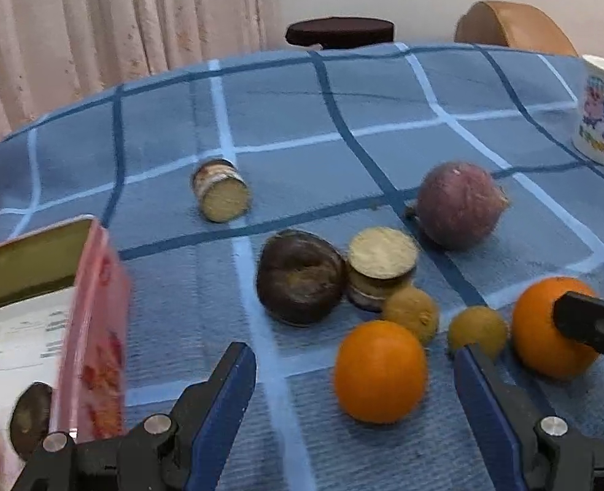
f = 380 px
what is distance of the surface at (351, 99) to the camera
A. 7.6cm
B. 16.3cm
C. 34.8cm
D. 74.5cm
C. 34.8cm
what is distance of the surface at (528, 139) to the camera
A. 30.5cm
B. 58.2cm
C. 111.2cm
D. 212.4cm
A. 30.5cm
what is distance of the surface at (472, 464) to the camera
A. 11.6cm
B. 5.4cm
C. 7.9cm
A. 11.6cm
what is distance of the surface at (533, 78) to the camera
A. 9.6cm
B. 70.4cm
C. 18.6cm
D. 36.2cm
D. 36.2cm
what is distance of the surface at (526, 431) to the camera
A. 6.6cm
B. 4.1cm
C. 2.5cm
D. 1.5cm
A. 6.6cm
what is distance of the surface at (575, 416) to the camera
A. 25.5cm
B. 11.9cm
B. 11.9cm
